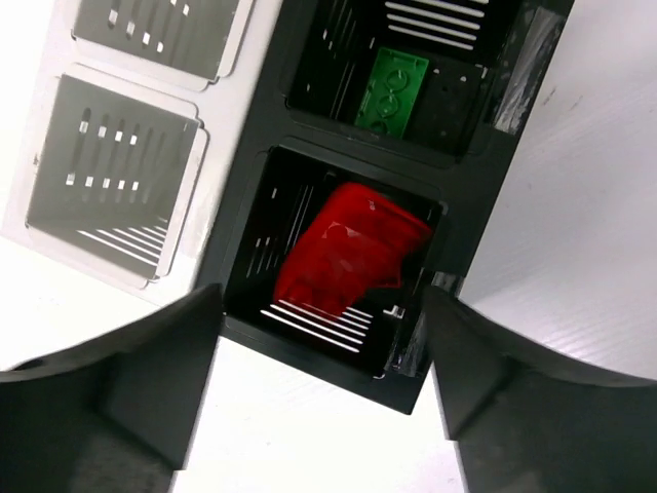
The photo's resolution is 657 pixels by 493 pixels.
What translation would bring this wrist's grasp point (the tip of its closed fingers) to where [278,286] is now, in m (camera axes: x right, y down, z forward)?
(-0.025, 0.003, 0.060)

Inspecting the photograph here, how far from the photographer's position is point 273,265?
0.209 meters

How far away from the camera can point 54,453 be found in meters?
0.065

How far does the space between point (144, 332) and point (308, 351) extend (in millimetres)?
84

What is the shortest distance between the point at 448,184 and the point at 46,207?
0.190 meters

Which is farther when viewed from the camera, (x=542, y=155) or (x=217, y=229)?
(x=542, y=155)

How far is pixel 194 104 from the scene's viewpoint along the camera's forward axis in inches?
6.77

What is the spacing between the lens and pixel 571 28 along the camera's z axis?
25.8cm

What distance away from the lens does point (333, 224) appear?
0.198 m

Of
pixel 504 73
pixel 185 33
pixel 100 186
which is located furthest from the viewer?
pixel 100 186

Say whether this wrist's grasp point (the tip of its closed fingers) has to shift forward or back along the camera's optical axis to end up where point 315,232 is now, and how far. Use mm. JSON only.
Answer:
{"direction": "forward", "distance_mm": 55}

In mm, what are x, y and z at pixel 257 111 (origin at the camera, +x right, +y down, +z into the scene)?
(-33, -55, 167)

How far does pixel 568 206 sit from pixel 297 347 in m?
0.206

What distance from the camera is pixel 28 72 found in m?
0.339

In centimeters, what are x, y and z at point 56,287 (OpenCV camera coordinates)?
(-24.4, 3.8, 34.7)

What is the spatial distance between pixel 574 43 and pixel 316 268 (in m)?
0.224

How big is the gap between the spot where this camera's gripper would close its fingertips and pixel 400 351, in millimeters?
41

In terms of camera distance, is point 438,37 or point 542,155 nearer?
point 438,37

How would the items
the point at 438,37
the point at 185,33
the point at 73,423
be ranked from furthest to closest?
the point at 438,37 > the point at 185,33 > the point at 73,423

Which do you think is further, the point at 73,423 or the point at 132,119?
the point at 132,119

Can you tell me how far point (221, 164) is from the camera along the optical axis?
0.563ft

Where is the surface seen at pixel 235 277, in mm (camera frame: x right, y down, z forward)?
(-45, 15, 178)

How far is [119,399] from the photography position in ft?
0.268

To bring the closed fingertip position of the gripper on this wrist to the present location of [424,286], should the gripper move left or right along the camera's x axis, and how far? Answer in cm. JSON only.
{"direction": "right", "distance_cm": 4.0}

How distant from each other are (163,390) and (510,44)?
162 mm

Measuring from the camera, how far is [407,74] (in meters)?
0.251

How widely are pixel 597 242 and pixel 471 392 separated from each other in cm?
21.9
